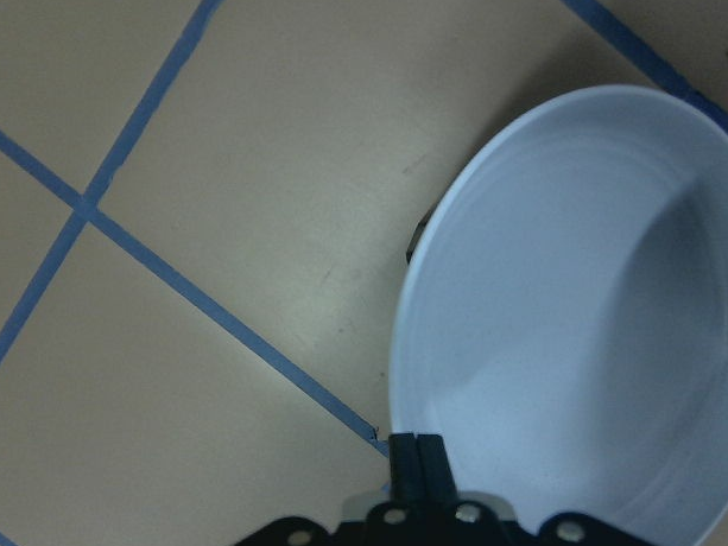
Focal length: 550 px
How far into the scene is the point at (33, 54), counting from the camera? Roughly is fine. about 11 inches
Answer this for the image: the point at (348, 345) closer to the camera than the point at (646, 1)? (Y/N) N
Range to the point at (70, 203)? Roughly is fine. about 12 inches
